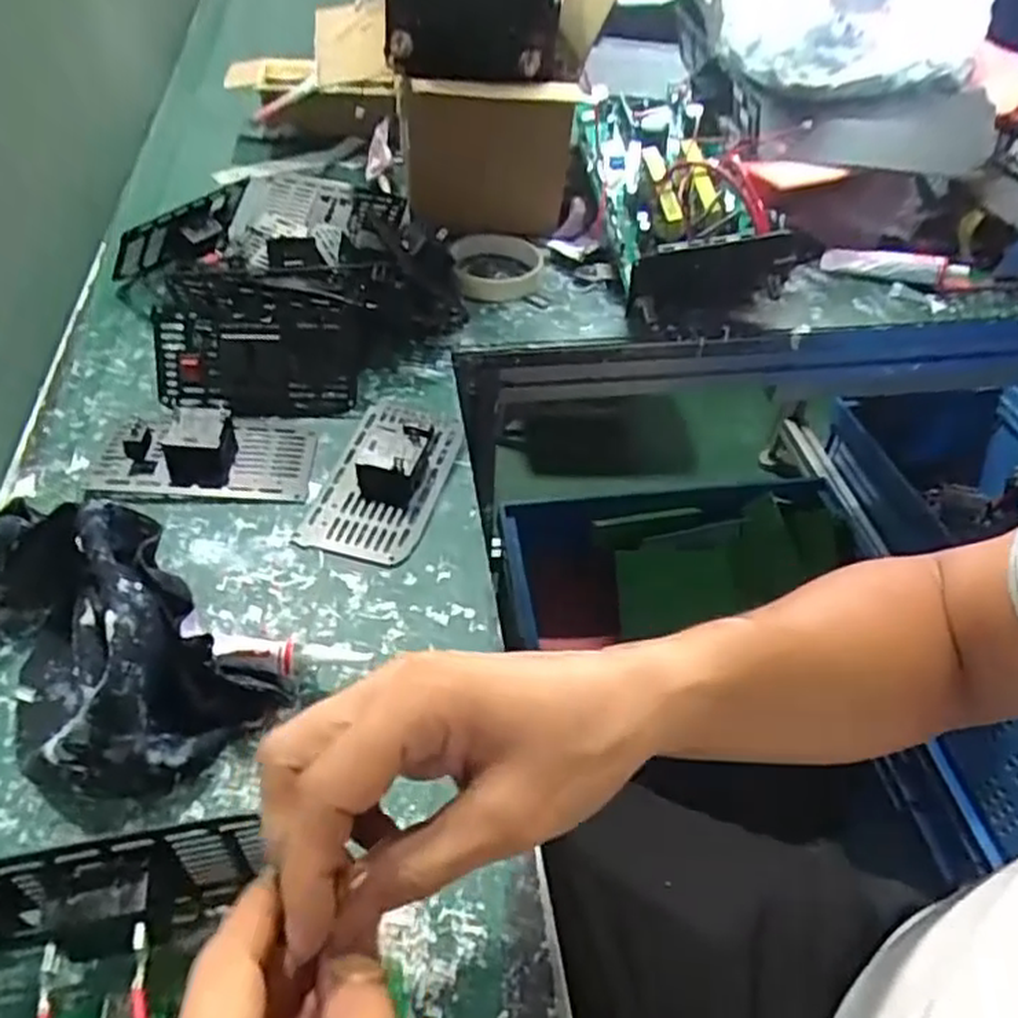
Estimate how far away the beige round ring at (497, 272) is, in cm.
66.7
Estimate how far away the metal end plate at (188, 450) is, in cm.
49.0
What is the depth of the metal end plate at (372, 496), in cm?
48.5
